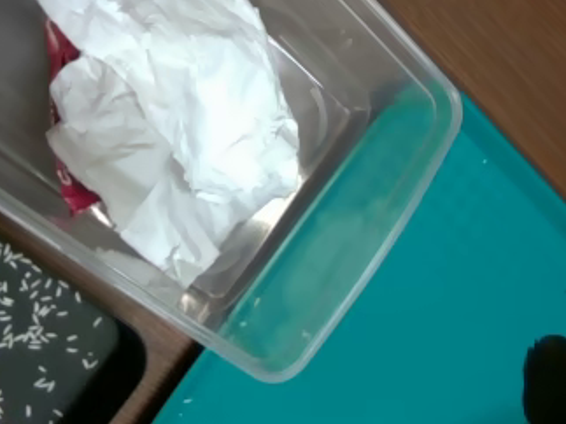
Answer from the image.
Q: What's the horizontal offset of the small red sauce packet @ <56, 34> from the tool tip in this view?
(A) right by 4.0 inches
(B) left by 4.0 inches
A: B
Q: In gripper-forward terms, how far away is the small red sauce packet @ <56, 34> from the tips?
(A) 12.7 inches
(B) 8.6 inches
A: B
